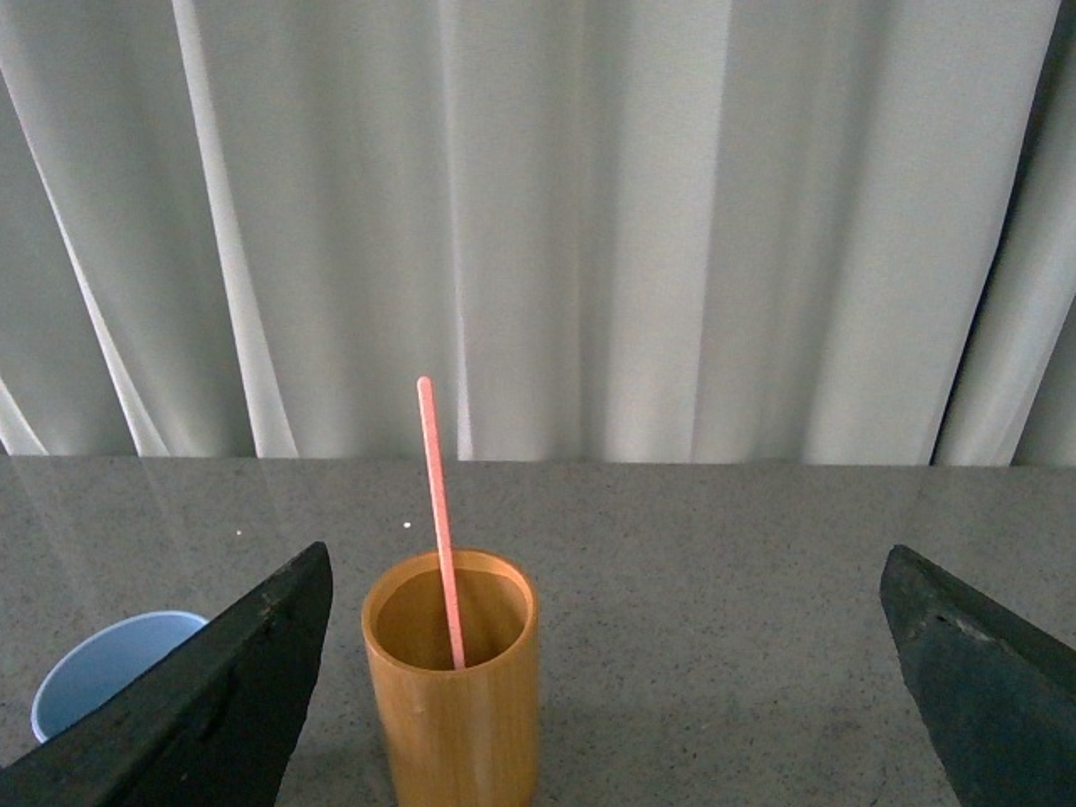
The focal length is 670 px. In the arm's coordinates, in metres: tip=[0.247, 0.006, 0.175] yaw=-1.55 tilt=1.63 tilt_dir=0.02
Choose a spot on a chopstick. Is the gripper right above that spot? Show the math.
Chopstick: pixel (441, 513)
Where the gripper would land: below the image
Gap right in the image ≈ -0.061 m
Gap up in the image ≈ 0.194 m
Image right, in the arm's axes = (cos(yaw), sin(yaw)) = (cos(-1.55), sin(-1.55)) = (0.021, -1.000)
Image up, in the arm's axes = (-sin(yaw), cos(yaw)) = (1.000, 0.021)
Move = gap right · image right + gap up · image up = -0.061 · (0.021, -1.000) + 0.194 · (1.000, 0.021) = (0.193, 0.065) m
Target = tip + move = (0.247, 0.006) + (0.193, 0.065) = (0.440, 0.071) m
Length of the move = √(0.193² + 0.065²) = 0.204 m
Lined up (within 0.02 m)? 0.204 ≥ 0.02, so no
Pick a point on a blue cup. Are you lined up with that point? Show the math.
Blue cup: pixel (101, 664)
Where the gripper would land: below the image
Gap right in the image ≈ -0.232 m
Gap up in the image ≈ 0.158 m
Image right, in the arm's axes = (cos(yaw), sin(yaw)) = (cos(-1.55), sin(-1.55)) = (0.021, -1.000)
Image up, in the arm's axes = (-sin(yaw), cos(yaw)) = (1.000, 0.021)
Move = gap right · image right + gap up · image up = -0.232 · (0.021, -1.000) + 0.158 · (1.000, 0.021) = (0.153, 0.235) m
Target = tip + move = (0.247, 0.006) + (0.153, 0.235) = (0.400, 0.241) m
Length of the move = √(0.153² + 0.235²) = 0.280 m
Lined up (within 0.02 m)? 0.280 ≥ 0.02, so no
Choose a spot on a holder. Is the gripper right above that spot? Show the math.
Holder: pixel (451, 696)
Where the gripper would land: below the image
Gap right in the image ≈ -0.051 m
Gap up in the image ≈ 0.118 m
Image right, in the arm's axes = (cos(yaw), sin(yaw)) = (cos(-1.55), sin(-1.55)) = (0.021, -1.000)
Image up, in the arm's axes = (-sin(yaw), cos(yaw)) = (1.000, 0.021)
Move = gap right · image right + gap up · image up = -0.051 · (0.021, -1.000) + 0.118 · (1.000, 0.021) = (0.117, 0.053) m
Target = tip + move = (0.247, 0.006) + (0.117, 0.053) = (0.364, 0.059) m
Length of the move = √(0.117² + 0.053²) = 0.128 m
Lined up (within 0.02 m)? 0.128 ≥ 0.02, so no
